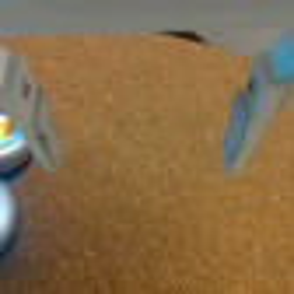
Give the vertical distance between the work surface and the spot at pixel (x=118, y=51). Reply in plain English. Its height is 0.0 centimeters.
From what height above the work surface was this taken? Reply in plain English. The camera is at 30.5 centimeters.
